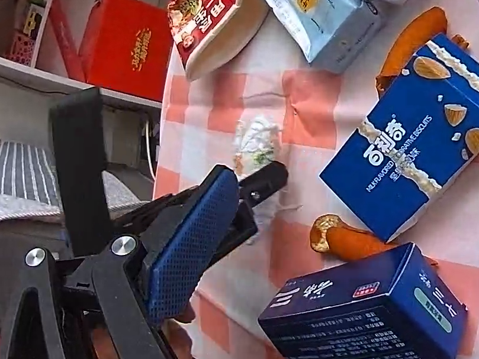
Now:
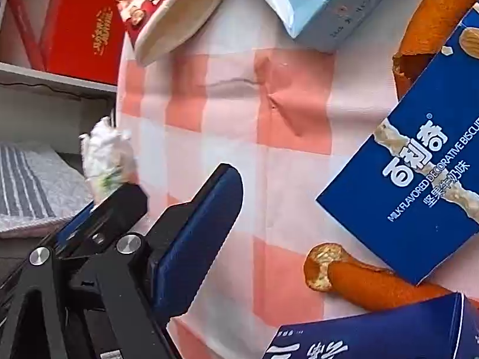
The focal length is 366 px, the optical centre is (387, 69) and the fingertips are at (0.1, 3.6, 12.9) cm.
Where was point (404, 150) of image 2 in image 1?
[377, 139]
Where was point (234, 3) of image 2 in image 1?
[266, 35]
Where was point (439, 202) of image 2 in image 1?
[400, 178]
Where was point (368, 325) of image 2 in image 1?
[348, 269]
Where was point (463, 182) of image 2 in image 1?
[416, 163]
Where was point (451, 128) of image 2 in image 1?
[408, 125]
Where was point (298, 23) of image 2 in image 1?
[313, 52]
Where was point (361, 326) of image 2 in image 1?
[343, 270]
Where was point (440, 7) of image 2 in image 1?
[407, 43]
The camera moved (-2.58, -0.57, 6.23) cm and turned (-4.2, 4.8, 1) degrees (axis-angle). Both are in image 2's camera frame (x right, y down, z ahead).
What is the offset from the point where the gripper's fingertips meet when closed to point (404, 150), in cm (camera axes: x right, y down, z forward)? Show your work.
Same point in image 1: (377, 139)
Lens distortion: small
Corrected for the turn = (377, 139) rotated by (4.2, -4.8, -1) degrees = (347, 112)
Parallax in x = 347 - 404 = -57 px
Pixels from centre = 347 - 387 = -40 px
Depth = (focal length · move right - pixels from centre · move ahead) / parallax = (366 · (-2.58) - (-40) · 6.23) / (-57) = (-944.28 - (-249.2)) / (-57) = -695.08 / (-57) = 12.2 cm
Right of the camera = (x - centre x) · depth / focal length = (404 - 387) · 12.2 / 366 = 0.6 cm
Down from the camera = (y - centre y) · depth / focal length = (150 - 69) · 12.2 / 366 = 2.7 cm
From the fingertips = (right, down, depth) - fingertips = (0.6, 2.7, 12.2) - (0.1, 3.6, 12.9) = (0.5, -0.9, -0.7) cm
Would the fingertips close on that exact spot? maybe
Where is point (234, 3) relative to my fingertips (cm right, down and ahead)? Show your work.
Same point in image 1: (266, 35)
Lens distortion: too large to triangulate
Depth ≈ 22.9 cm
Right of the camera ≈ -10.3 cm
Down from the camera ≈ -4.4 cm
From the fingertips = (right, down, depth) - fingertips = (-10.3, -4.4, 22.9) - (0.1, 3.6, 12.9) = (-10.4, -8.0, 10.0) cm
Would the fingertips close on that exact spot? no
